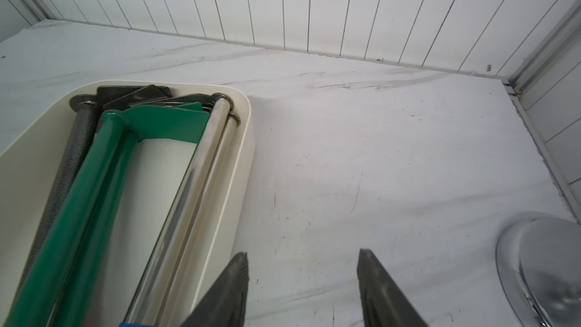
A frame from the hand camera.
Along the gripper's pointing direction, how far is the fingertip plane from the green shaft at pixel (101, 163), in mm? Around 151mm to go.
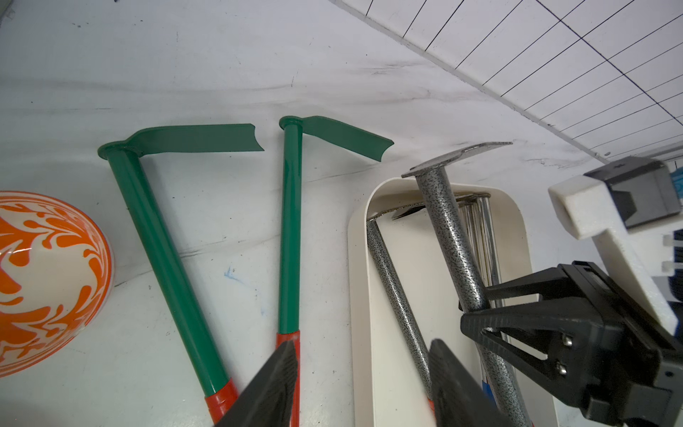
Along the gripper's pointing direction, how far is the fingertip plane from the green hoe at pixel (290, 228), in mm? Around 169mm to go.
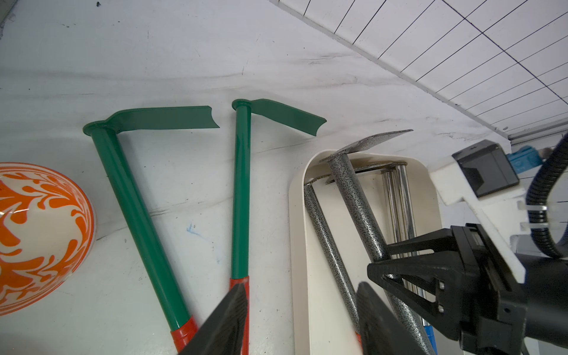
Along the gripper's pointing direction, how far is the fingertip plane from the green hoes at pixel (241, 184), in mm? Around 175mm to go.
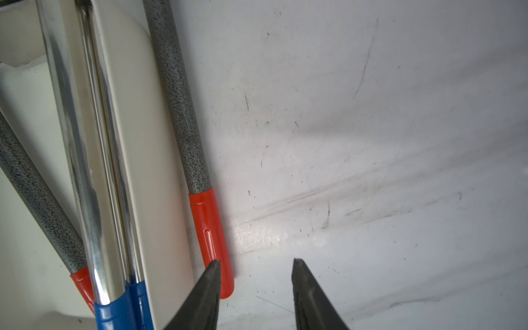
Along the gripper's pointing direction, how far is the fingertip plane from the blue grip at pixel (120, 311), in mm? Around 25mm to go.
